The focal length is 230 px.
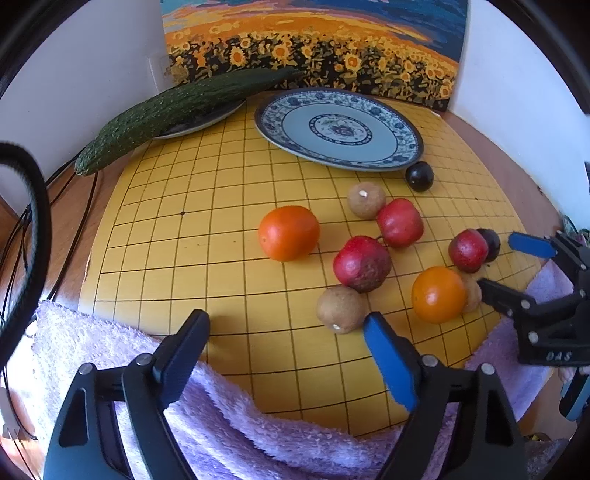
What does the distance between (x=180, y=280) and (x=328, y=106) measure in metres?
0.25

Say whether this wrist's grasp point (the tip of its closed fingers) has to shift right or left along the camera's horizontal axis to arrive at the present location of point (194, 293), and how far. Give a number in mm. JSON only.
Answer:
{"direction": "left", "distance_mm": 54}

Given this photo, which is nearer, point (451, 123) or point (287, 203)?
point (287, 203)

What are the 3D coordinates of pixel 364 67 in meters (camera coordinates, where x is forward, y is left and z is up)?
(0.248, -0.123, 0.289)

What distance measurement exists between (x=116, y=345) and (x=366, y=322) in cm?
14.5

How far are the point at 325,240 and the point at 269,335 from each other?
0.07 m

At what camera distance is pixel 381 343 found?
87 mm

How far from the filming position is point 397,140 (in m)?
0.20

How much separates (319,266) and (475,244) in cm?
11.0

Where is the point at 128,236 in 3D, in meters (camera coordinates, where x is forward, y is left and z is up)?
(0.147, 0.125, 0.013)

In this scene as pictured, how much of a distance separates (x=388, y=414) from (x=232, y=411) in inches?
3.27

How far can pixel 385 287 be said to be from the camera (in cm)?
12.9

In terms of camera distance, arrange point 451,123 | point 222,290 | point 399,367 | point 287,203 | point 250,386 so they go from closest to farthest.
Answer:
1. point 399,367
2. point 250,386
3. point 222,290
4. point 287,203
5. point 451,123

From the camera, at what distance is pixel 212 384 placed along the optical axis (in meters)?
0.09

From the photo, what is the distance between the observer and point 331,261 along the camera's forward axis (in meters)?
0.14

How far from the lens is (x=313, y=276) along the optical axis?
0.435 feet

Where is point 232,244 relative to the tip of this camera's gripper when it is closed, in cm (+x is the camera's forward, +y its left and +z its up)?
(1.2, 3.4, 4.0)

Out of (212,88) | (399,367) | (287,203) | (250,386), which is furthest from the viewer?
(212,88)

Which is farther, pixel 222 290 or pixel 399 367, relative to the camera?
pixel 222 290

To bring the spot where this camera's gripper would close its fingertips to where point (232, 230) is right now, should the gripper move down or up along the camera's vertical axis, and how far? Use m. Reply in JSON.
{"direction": "up", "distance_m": 0.049}

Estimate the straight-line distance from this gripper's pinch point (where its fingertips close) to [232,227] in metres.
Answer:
0.07

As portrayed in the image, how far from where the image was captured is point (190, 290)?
0.13 meters

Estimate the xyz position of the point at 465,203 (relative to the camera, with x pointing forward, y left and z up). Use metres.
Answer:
(0.168, -0.180, 0.049)

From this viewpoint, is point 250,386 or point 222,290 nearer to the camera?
point 250,386

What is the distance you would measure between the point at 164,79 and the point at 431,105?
48.5 centimetres

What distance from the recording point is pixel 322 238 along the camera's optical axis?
0.15 metres

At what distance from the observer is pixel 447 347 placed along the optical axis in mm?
107
